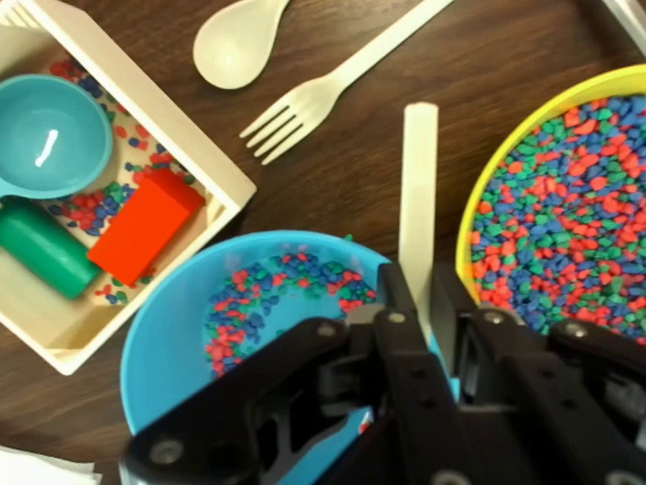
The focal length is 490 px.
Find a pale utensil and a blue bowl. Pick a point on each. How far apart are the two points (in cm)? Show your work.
Pale utensil: pixel (233, 44), depth ≈ 26.5 cm
Blue bowl: pixel (164, 366), depth ≈ 27.8 cm
Offset in the image plane ≈ 18.0 cm
Depth offset = 27.8 − 26.5 = 1.3 cm
Distance = √(offset in the image plane² + depth offset²) = √(18.0² + 1.3²) = 18.0 cm
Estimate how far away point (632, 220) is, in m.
0.276
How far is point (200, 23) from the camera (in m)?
0.269
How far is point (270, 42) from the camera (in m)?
0.266
